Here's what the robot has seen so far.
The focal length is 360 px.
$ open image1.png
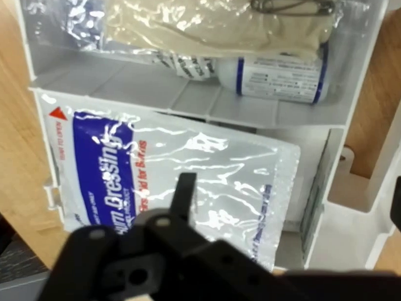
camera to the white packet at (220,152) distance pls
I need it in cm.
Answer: 18.3
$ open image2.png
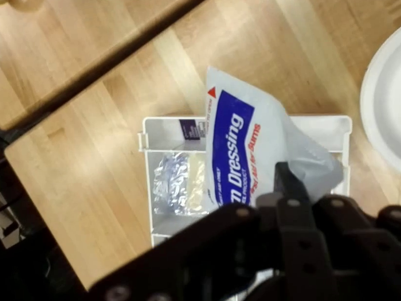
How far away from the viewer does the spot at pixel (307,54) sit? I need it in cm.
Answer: 34.7
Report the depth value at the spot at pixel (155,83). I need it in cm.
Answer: 40.9
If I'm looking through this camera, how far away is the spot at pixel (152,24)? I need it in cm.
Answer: 39.7
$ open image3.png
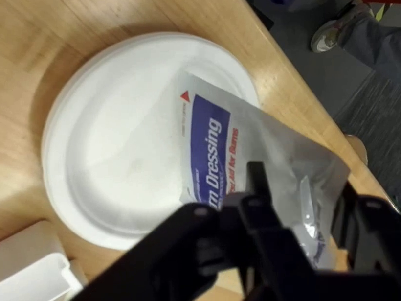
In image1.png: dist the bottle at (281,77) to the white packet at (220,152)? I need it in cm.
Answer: 4.8
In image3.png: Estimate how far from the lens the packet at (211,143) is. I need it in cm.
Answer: 19.9
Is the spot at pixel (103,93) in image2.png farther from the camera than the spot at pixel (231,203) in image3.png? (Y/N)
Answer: Y
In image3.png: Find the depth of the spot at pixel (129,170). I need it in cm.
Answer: 25.0
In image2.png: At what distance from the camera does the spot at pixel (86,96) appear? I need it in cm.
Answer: 44.3
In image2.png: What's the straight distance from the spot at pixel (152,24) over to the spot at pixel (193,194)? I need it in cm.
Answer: 19.1
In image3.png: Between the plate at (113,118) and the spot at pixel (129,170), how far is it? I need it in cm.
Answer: 4.1
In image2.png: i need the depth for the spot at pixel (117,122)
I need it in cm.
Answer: 43.6
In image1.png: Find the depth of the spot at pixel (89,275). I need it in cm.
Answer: 9.2
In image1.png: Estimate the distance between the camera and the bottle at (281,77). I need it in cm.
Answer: 16.5
